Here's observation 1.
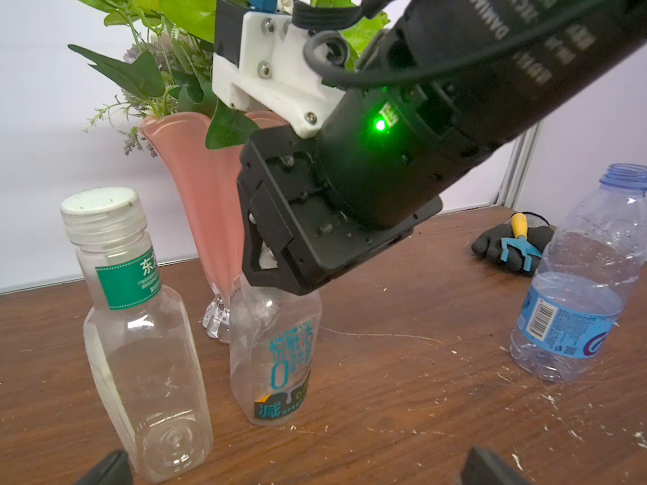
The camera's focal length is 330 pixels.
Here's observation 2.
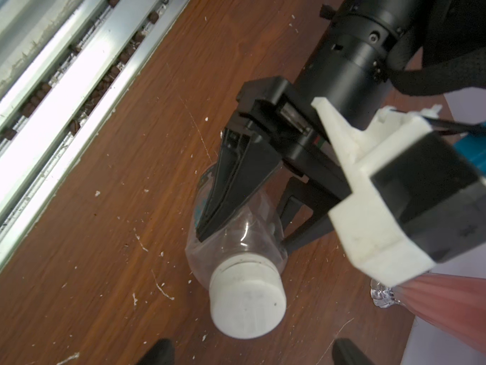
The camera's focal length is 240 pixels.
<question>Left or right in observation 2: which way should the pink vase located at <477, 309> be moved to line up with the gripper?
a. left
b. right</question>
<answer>a.</answer>
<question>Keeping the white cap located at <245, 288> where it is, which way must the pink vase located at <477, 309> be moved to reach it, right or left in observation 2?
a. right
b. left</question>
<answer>b.</answer>
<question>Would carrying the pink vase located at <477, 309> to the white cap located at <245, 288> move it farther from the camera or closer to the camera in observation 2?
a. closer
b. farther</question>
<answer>a.</answer>
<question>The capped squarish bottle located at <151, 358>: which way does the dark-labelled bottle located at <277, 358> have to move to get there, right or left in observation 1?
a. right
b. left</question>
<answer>b.</answer>
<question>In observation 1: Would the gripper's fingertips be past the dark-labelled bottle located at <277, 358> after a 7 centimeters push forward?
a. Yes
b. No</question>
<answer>b.</answer>
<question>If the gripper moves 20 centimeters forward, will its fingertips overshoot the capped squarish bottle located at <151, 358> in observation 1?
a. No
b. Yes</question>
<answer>b.</answer>
